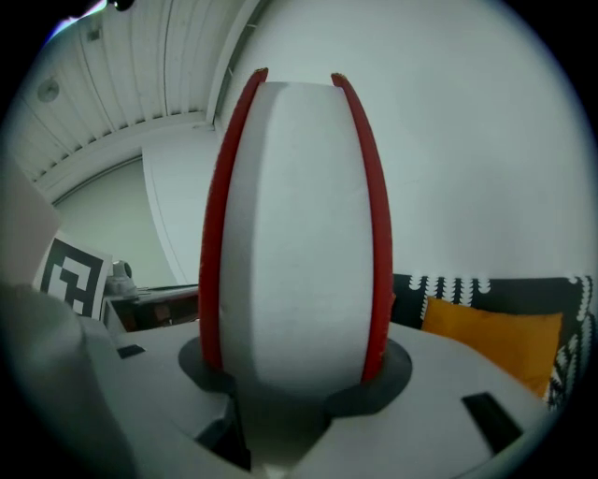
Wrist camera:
Tell me the distance from the viewpoint to the point at (194, 149). 48.9 in.
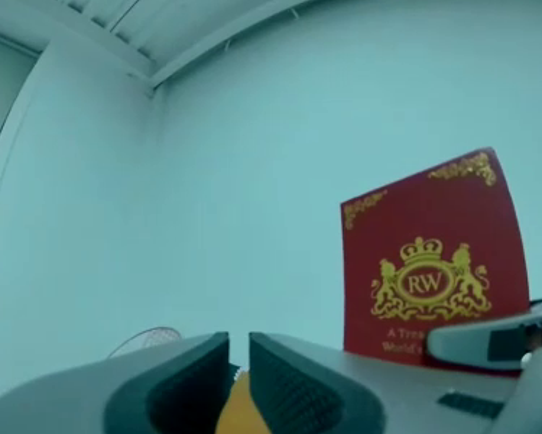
Tell me the distance from the viewpoint to the point at (308, 93). 38.9 in.
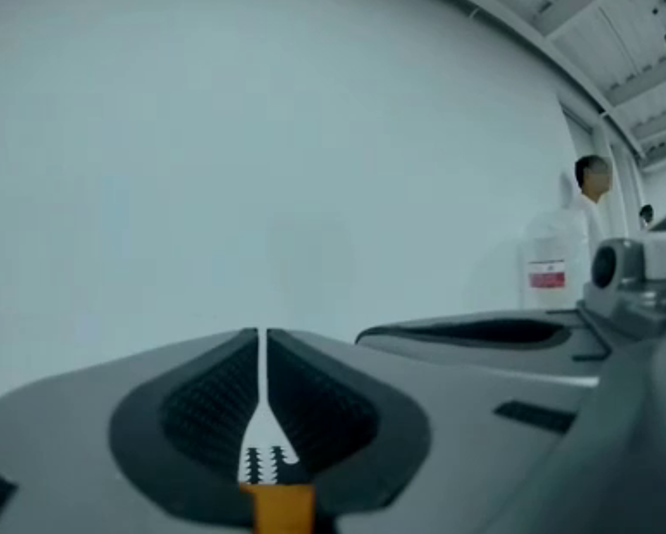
Tell me the distance from the viewpoint to the point at (129, 147). 19.6 in.
